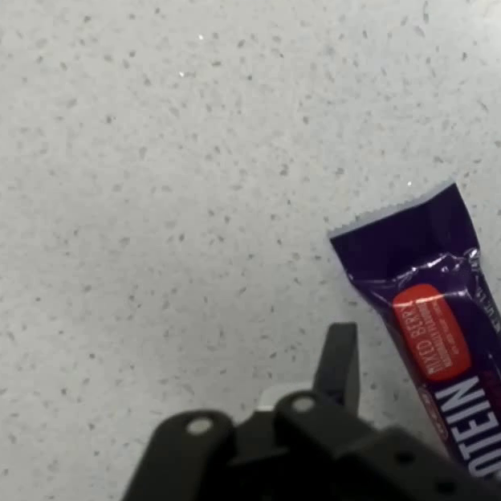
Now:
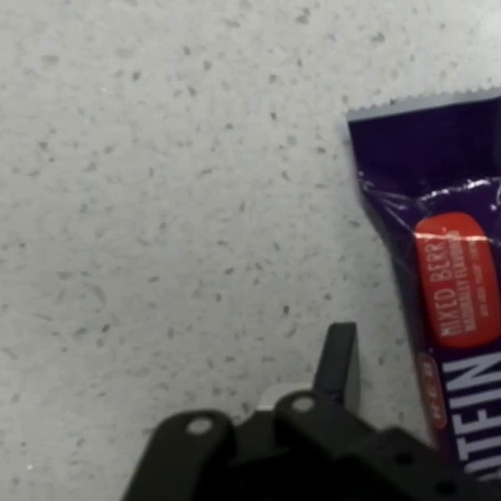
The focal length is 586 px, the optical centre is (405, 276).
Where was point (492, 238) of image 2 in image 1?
[447, 296]
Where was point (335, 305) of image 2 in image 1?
hidden
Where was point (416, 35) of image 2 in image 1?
[365, 163]
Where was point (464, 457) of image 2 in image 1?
[466, 457]
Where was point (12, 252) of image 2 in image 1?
[127, 373]
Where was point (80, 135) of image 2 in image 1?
[154, 285]
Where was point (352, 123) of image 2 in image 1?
[332, 239]
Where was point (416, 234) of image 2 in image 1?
[394, 305]
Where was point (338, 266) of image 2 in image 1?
hidden
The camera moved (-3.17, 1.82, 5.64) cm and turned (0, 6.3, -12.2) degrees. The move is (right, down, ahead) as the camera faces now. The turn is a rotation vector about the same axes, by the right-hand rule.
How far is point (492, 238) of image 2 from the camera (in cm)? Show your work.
Same point in image 1: (447, 296)
Lens distortion: small
Without the rotation = (447, 296) rotated by (0, -6.3, 12.2) degrees = (378, 298)
Parallax in x = 378 - 492 = -114 px
Pixels from centre = 378 - 405 = -27 px
Depth = (focal length * move right - pixels from centre * move ahead) / parallax = (586 * (-3.17) - (-27) * 5.64) / (-114) = (-1857.62 - (-152.28)) / (-114) = -1705.34 / (-114) = 15.0 cm
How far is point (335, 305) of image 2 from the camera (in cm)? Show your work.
Same point in image 1: hidden, so can't triangulate
Depth ~ 16.9 cm
